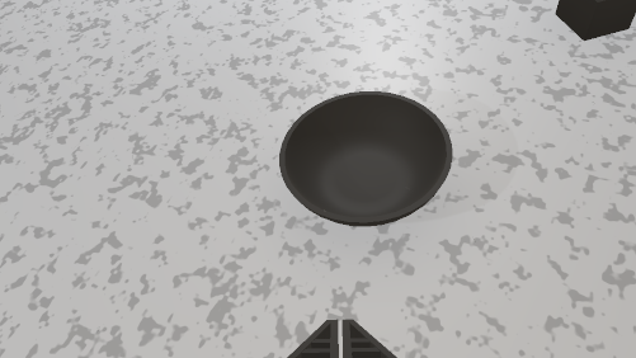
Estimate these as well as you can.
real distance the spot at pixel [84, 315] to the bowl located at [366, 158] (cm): 17
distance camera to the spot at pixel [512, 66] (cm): 31
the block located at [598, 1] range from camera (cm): 30
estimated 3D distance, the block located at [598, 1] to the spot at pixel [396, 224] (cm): 20
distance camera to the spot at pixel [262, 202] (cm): 27
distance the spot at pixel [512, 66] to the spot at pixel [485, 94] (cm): 3
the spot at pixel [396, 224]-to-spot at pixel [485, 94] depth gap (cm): 5
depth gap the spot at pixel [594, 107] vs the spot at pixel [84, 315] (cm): 4
